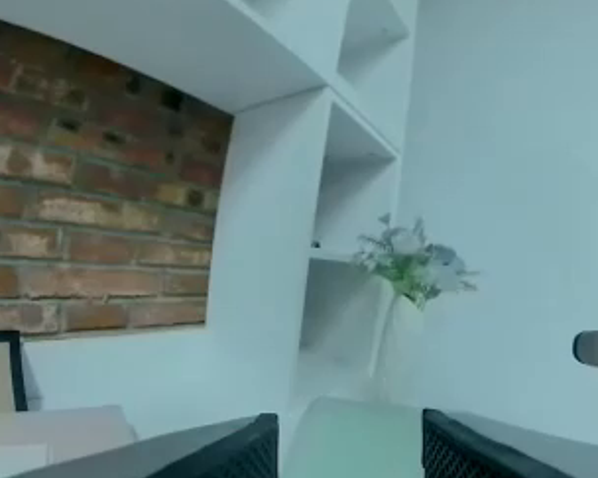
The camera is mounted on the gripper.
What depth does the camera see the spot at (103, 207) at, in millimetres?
482 mm
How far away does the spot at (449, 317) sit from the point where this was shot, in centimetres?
78.0 cm
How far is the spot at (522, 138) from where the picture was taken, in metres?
0.698 m
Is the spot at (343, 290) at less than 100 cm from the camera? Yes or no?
yes
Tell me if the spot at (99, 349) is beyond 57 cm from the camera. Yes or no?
no
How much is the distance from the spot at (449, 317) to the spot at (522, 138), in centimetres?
57.4 cm
